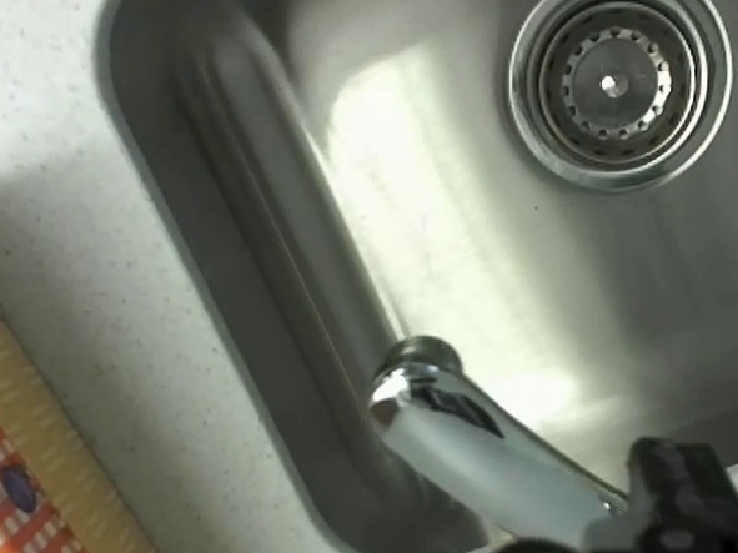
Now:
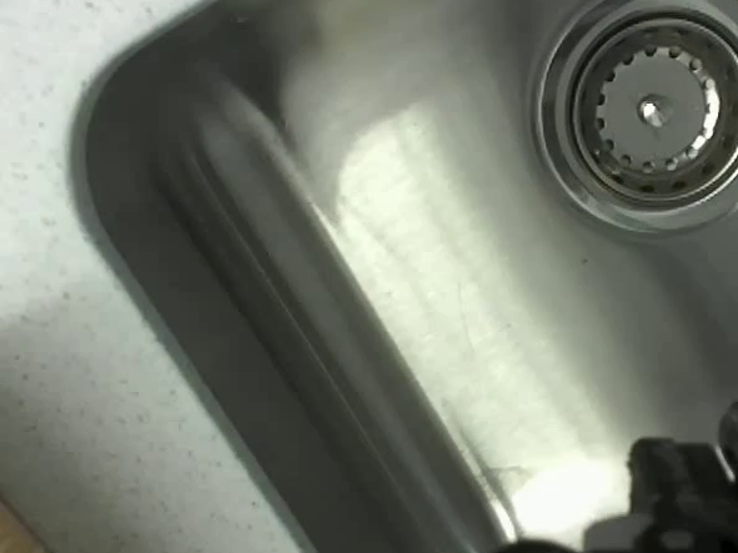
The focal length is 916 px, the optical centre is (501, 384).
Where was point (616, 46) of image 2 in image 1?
[584, 22]
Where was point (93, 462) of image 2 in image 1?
[85, 298]
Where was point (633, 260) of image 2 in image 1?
[581, 211]
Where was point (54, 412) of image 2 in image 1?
[58, 251]
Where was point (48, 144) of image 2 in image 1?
[80, 23]
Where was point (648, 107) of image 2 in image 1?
[608, 81]
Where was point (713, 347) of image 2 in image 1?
[643, 299]
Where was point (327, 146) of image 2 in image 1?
[324, 81]
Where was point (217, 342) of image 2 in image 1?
[204, 223]
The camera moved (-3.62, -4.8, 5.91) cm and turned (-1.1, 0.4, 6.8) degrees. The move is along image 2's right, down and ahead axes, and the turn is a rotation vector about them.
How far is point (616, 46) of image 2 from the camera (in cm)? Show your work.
Match in image 1: (584, 22)
Lens distortion: small
Without the rotation = (584, 22) rotated by (1.1, -0.4, -6.8) degrees = (533, -5)
Disparity in x = 533 - 616 = -83 px
Pixels from centre = 533 - 501 = 32 px
Depth = (focal length · move right - pixels from centre · move ahead) / disparity = (916 · (-3.62) - 32 · 5.91) / (-83) = (-3315.92 - 189.12) / (-83) = -3505.04 / (-83) = 42.2 cm
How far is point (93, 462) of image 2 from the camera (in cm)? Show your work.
Match in image 1: (85, 298)
Lens distortion: small
Without the rotation = (85, 298) rotated by (1.1, -0.4, -6.8) degrees = (68, 330)
Disparity in y = 330 - 462 = -132 px
Pixels from centre = 330 - 384 = -54 px
Depth = (focal length · move down - pixels from centre · move ahead) / disparity = (916 · (-4.8) - (-54) · 5.91) / (-132) = (-4396.8 - (-319.14)) / (-132) = -4077.66 / (-132) = 30.9 cm
